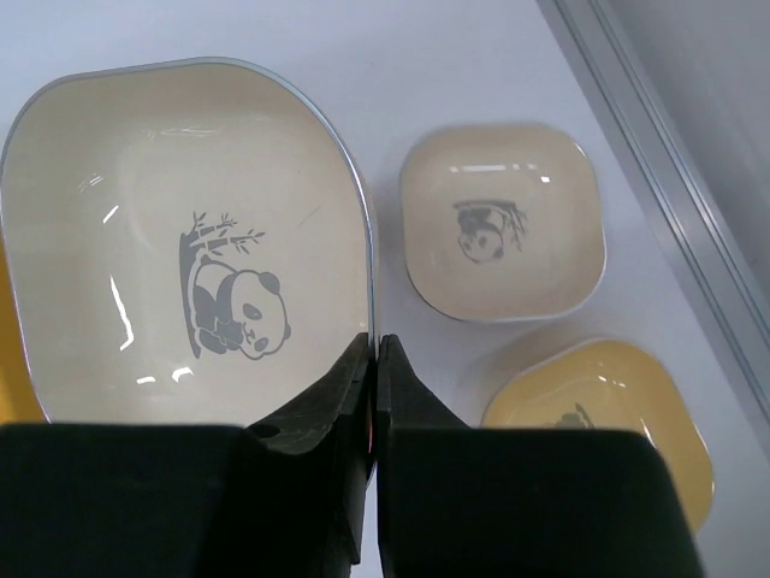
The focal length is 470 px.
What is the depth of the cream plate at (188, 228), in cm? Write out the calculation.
Physical size ~ 12.7 cm
Edges: (9, 271), (368, 221)
Apparent size = sqrt((368 - 9)**2 + (271 - 221)**2) = 362 px
Distance = focal length * physical size / apparent size = 470 * 12.7 / 362 = 16.5 cm
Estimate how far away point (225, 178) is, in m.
0.168
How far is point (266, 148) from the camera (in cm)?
16.2
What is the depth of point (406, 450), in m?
0.033
